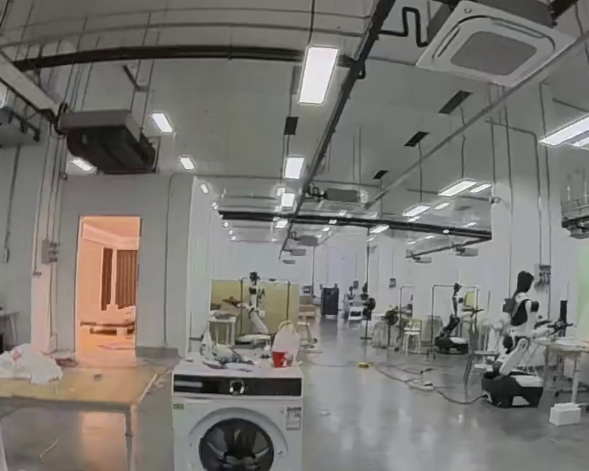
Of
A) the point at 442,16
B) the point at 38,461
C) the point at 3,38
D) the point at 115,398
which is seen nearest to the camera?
the point at 115,398

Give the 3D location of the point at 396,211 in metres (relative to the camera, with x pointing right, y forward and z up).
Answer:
(2.220, 8.885, 0.566)

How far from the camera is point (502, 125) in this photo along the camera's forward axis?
268.00 inches

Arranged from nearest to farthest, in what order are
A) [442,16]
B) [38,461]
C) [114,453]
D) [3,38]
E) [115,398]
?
[115,398] → [38,461] → [114,453] → [442,16] → [3,38]

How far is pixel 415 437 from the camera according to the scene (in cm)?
318.2

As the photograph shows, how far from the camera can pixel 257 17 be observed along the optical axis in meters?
5.781

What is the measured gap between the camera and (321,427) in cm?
349.4

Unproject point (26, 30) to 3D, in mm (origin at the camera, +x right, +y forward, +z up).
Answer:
(-4357, 5473, 3544)

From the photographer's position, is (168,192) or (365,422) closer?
(365,422)

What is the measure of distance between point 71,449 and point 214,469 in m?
1.603

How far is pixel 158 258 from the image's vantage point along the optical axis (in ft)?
21.740

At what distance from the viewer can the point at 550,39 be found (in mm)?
2744

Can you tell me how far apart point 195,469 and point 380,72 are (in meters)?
7.194

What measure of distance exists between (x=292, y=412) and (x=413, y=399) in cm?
330.1

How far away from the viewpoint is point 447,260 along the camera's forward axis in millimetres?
8118

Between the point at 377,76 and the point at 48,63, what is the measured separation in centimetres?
549.8

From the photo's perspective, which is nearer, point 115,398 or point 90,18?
point 115,398

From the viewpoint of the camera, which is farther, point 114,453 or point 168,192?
point 168,192

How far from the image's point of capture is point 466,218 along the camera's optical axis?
833.5 centimetres

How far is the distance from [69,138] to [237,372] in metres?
5.157

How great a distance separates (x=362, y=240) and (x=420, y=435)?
539.9 centimetres

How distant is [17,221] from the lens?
5745 millimetres

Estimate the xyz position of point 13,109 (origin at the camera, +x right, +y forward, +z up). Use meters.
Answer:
(-4.106, 5.120, 2.007)
